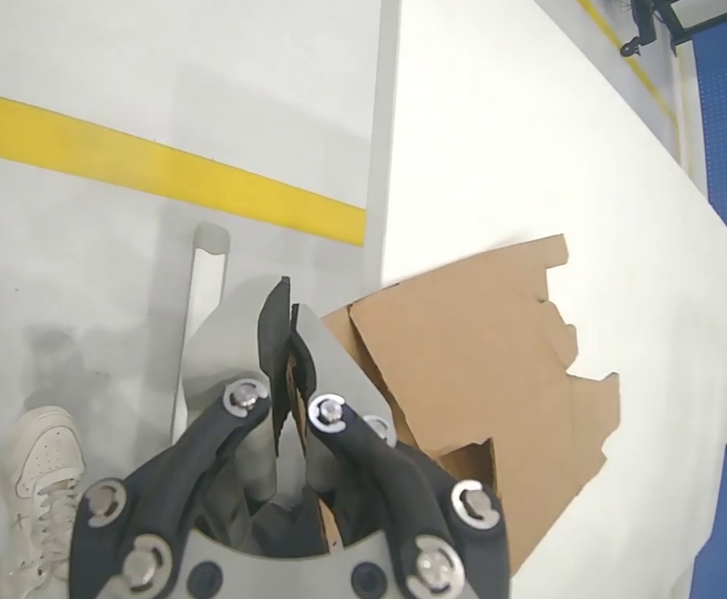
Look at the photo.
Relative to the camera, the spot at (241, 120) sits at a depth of 78.1 cm.
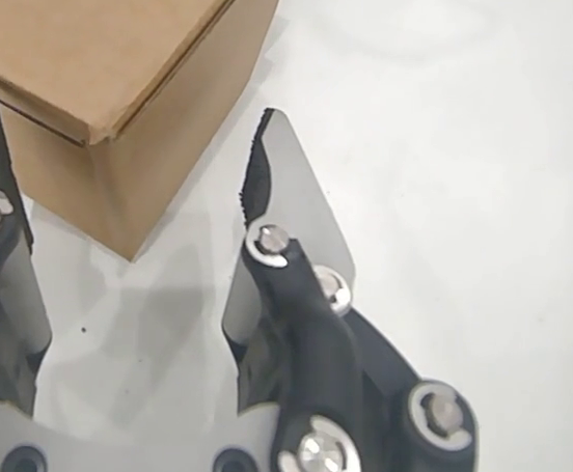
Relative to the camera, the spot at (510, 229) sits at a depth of 18.7 cm.
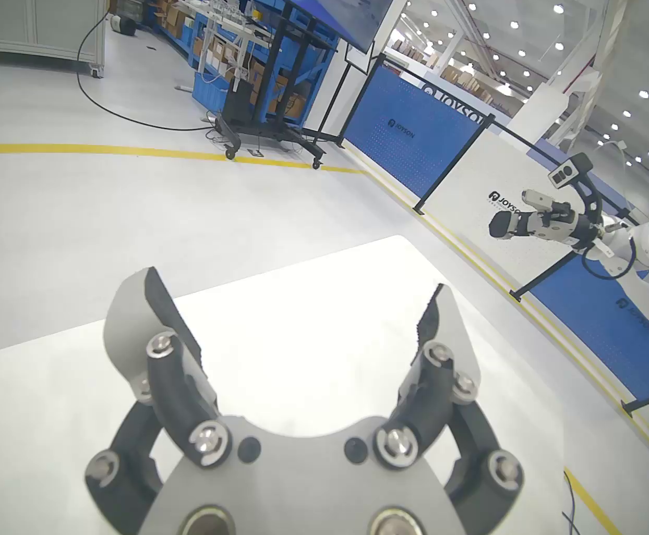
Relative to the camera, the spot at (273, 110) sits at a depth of 256.8 cm.
